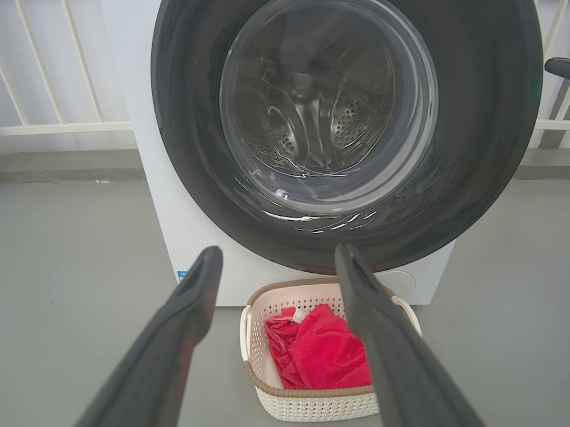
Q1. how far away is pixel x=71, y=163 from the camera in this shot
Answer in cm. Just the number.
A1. 130.7

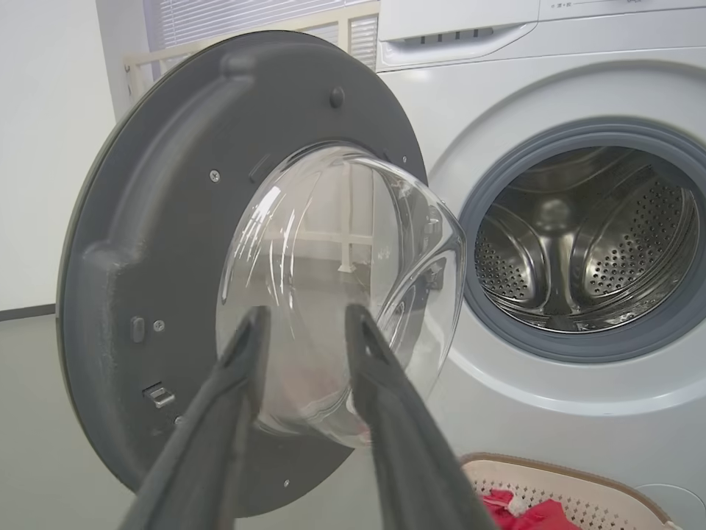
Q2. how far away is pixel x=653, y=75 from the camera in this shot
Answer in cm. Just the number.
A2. 42.1

